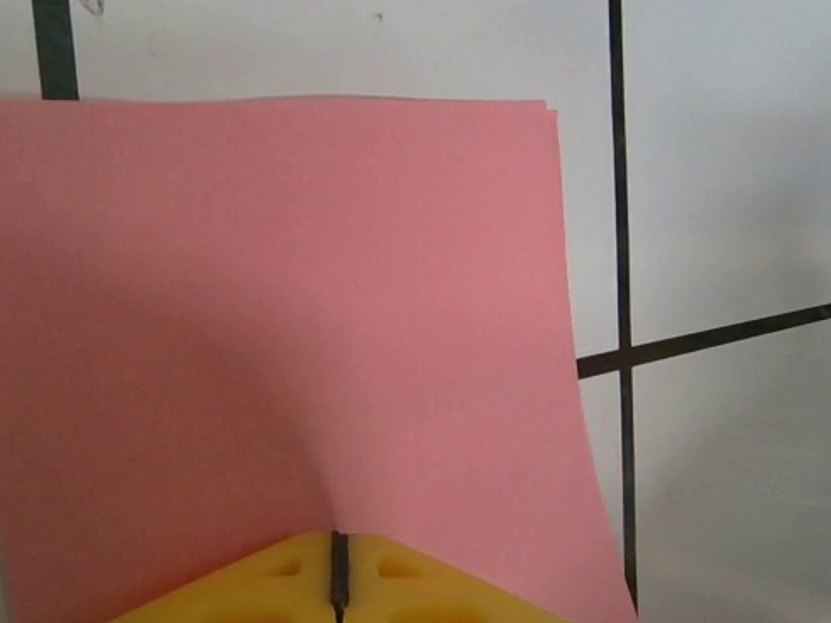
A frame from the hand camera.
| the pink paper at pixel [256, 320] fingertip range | 3.7 centimetres |
